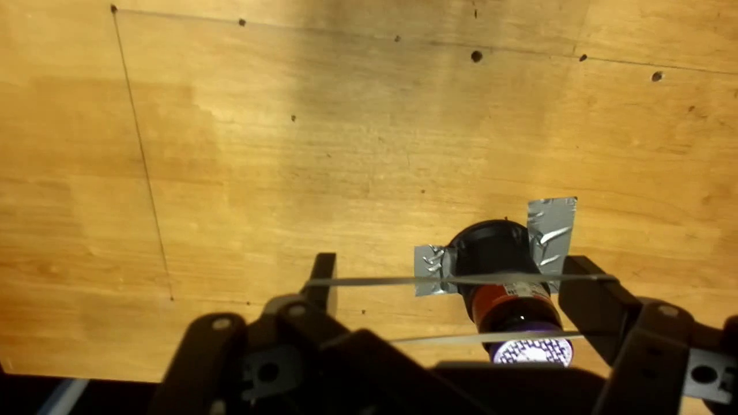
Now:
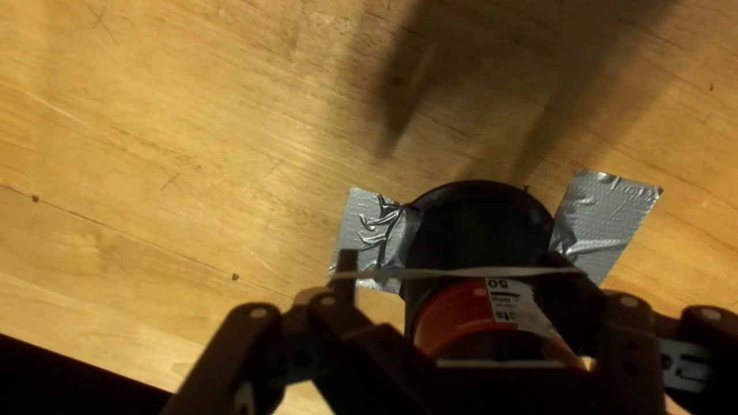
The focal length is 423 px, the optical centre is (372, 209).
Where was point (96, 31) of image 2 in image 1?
[272, 215]
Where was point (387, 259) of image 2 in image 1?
[445, 276]
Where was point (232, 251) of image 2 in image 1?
[358, 298]
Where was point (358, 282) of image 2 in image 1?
[434, 293]
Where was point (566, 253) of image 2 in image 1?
[541, 243]
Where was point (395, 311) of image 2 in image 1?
[458, 301]
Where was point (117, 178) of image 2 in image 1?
[290, 279]
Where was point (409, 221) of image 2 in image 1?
[450, 254]
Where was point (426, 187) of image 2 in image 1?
[453, 234]
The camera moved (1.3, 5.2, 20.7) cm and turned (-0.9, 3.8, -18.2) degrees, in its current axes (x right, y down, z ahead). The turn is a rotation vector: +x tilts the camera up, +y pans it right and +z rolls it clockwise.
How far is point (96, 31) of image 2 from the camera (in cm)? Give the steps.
Match in image 1: (272, 215)
Lens distortion: small
Without the rotation = (272, 215) rotated by (0.9, -3.8, 18.2) degrees = (247, 172)
Parallax in x = 247 - 96 = 151 px
Pixels from centre = 247 - 372 = -125 px
Depth = (focal length * move right - pixels from centre * move ahead) / parallax = (423 * 1.3 - (-125) * 20.7) / 151 = (549.9 - (-2587.5)) / 151 = 3137.4 / 151 = 20.8 cm
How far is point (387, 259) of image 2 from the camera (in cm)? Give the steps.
Match in image 1: (445, 276)
Lens distortion: small
Without the rotation = (445, 276) rotated by (0.9, -3.8, 18.2) degrees = (394, 284)
Parallax in y = 284 - 259 = 25 px
Pixels from centre = 284 - 209 = 75 px
Depth = (focal length * move down - pixels from centre * move ahead) / parallax = (423 * 5.2 - 75 * 20.7) / 25 = (2199.6 - 1552.5) / 25 = 647.1 / 25 = 25.9 cm
